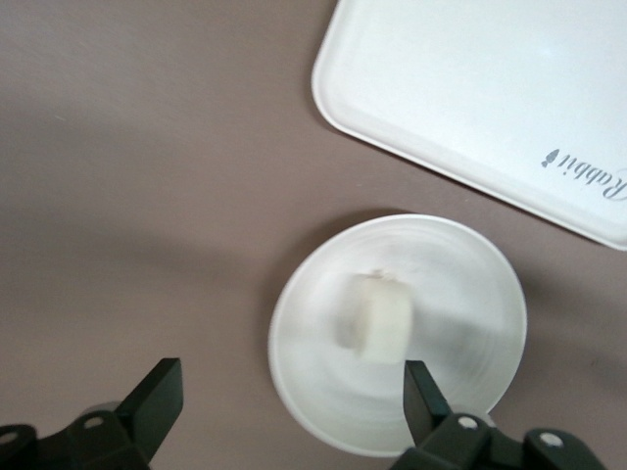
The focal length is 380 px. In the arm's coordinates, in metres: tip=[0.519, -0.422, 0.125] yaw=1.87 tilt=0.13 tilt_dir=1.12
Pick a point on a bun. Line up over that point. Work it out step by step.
Bun: pixel (377, 318)
Spot straight below the gripper: (287, 298)
Gap right in the image: about 0.066 m
Gap up in the image: about -0.018 m
Image right, in the arm's axes = (cos(yaw), sin(yaw)) = (cos(1.87), sin(1.87)) = (-0.295, 0.956)
Image up, in the arm's axes = (-sin(yaw), cos(yaw)) = (-0.956, -0.295)
Move = gap right * image right + gap up * image up = 0.066 * (-0.295, 0.956) + (-0.018) * (-0.956, -0.295) = (-0.002, 0.068) m
New position = tip + move = (0.519, -0.422) + (-0.002, 0.068) = (0.517, -0.354) m
Length of the move = sqrt((-0.002)^2 + 0.068^2) = 0.068 m
Lined up before moving (within 0.02 m)? 0.068 >= 0.02, so no
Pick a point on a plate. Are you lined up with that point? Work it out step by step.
Plate: pixel (459, 284)
Spot straight below the gripper: (287, 298)
Gap right in the image: about 0.138 m
Gap up in the image: about -0.001 m
Image right, in the arm's axes = (cos(yaw), sin(yaw)) = (cos(1.87), sin(1.87)) = (-0.295, 0.956)
Image up, in the arm's axes = (-sin(yaw), cos(yaw)) = (-0.956, -0.295)
Move = gap right * image right + gap up * image up = 0.138 * (-0.295, 0.956) + (-0.001) * (-0.956, -0.295) = (-0.040, 0.132) m
New position = tip + move = (0.519, -0.422) + (-0.040, 0.132) = (0.479, -0.290) m
Length of the move = sqrt((-0.040)^2 + 0.132^2) = 0.138 m
Lined up (within 0.02 m)? 0.138 >= 0.02, so no
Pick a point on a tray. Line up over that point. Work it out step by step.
Tray: pixel (469, 97)
Spot straight below the gripper: (287, 298)
Gap right in the image: about 0.136 m
Gap up in the image: about 0.141 m
Image right, in the arm's axes = (cos(yaw), sin(yaw)) = (cos(1.87), sin(1.87)) = (-0.295, 0.956)
Image up, in the arm's axes = (-sin(yaw), cos(yaw)) = (-0.956, -0.295)
Move = gap right * image right + gap up * image up = 0.136 * (-0.295, 0.956) + 0.141 * (-0.956, -0.295) = (-0.175, 0.088) m
New position = tip + move = (0.519, -0.422) + (-0.175, 0.088) = (0.344, -0.334) m
Length of the move = sqrt((-0.175)^2 + 0.088^2) = 0.196 m
Lined up before moving (within 0.02 m)? 0.196 >= 0.02, so no
